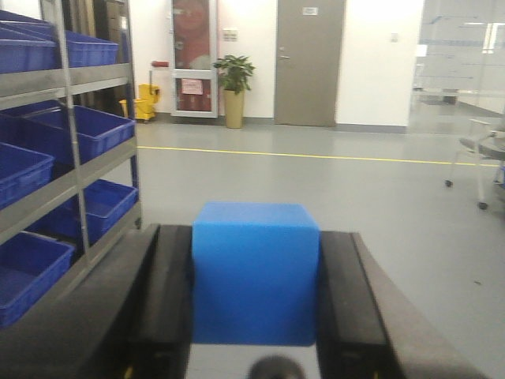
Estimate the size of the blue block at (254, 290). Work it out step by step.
Actual size: about 3.7 cm
Edges: (253, 343), (256, 203)
Size in pixels = sqrt((256 - 253)^2 + (343 - 203)^2) = 140 px
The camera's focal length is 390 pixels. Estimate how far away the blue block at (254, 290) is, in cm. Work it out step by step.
Depth = focal length * actual size / size in pixels = 390 * 3.7 / 140 = 10.3 cm
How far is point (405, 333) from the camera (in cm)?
7.2
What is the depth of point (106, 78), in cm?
192.4
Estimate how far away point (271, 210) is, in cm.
10.9
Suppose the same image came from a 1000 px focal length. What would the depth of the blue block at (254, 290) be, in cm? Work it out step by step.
Depth = focal length * actual size / size in pixels = 1000 * 3.7 / 140 = 26.4 cm
